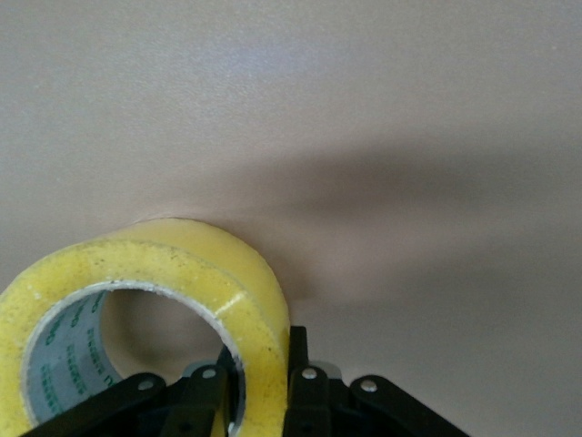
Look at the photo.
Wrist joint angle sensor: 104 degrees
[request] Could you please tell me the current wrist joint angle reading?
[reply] 104 degrees
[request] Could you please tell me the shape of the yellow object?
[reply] A round, hollow ring
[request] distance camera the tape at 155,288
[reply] 117 mm.
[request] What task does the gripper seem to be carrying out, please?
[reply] Gripping a roll of tape
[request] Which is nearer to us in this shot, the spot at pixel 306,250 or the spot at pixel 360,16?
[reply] The spot at pixel 360,16.
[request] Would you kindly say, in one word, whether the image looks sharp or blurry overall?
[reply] Blurry
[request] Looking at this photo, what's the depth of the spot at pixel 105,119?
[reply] 158 mm.
